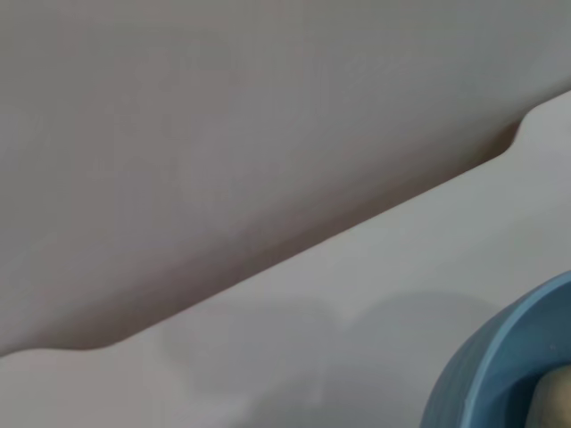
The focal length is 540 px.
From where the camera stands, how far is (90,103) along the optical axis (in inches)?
8.68

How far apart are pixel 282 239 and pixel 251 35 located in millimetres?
182

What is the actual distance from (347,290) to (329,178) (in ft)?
0.245

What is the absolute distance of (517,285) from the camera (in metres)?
0.349

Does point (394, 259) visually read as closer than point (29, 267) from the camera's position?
No

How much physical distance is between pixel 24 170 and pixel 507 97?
33.6 cm

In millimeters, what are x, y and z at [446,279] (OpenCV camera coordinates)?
(108, 41, 352)

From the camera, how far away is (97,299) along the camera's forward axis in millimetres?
329

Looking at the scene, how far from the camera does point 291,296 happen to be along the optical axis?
0.345 meters

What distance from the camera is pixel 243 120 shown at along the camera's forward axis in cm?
27.5

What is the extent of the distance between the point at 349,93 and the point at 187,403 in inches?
7.73

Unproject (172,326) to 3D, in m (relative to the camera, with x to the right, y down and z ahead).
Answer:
(-0.065, 0.068, 0.334)

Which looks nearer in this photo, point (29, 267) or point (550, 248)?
point (29, 267)

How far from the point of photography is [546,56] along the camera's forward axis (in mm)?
391

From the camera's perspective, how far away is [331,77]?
0.285 metres

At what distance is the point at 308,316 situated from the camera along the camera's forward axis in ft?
1.106

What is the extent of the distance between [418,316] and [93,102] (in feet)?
0.743

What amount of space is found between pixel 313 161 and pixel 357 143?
3.3 centimetres

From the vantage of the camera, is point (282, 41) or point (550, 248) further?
point (550, 248)

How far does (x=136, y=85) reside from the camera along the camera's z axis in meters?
0.225

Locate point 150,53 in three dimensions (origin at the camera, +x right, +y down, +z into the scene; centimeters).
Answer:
(-5.1, -6.5, 21.6)
